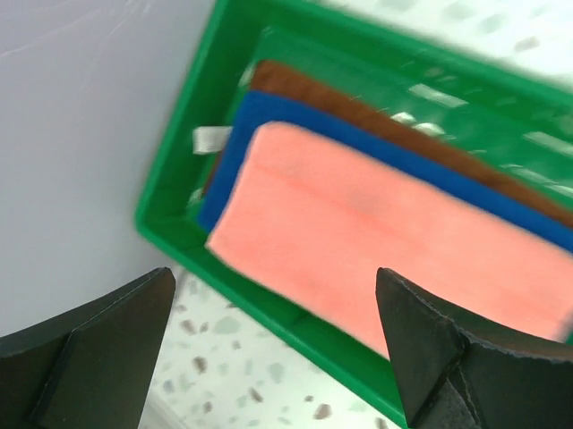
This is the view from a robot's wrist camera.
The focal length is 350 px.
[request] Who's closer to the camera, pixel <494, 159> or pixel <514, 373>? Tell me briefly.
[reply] Going with pixel <514, 373>.
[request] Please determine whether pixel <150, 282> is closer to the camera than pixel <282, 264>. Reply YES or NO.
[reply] YES
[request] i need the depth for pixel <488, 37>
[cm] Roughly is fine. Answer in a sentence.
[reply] I'd estimate 27 cm.
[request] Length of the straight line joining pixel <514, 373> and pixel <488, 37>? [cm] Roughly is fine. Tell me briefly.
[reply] approx 30 cm
